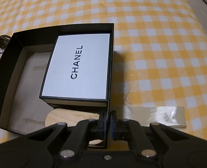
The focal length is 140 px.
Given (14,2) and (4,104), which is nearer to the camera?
(4,104)

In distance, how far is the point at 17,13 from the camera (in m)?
0.33

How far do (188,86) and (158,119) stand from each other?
8.6cm

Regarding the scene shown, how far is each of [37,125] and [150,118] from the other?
0.18 metres

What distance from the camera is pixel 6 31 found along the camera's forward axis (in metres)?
0.31

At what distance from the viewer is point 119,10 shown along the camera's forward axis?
291 millimetres

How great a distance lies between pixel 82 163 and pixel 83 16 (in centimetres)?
31.2

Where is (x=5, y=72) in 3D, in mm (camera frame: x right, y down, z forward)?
(-177, -19, 202)

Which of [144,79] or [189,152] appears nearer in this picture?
[189,152]

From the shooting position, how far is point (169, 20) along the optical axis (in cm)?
27.2

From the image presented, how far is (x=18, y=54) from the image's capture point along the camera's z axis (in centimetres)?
23.2

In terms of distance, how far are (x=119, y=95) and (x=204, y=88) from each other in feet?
0.53

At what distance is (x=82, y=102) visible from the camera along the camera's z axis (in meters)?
0.17

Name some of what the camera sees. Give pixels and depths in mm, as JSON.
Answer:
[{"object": "black box", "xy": [3, 69], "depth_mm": 198}]

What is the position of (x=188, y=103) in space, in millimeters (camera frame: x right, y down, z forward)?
(142, 35, 200)

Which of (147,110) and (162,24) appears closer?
(147,110)

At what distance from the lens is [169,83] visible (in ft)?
0.72

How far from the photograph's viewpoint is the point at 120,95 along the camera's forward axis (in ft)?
0.72
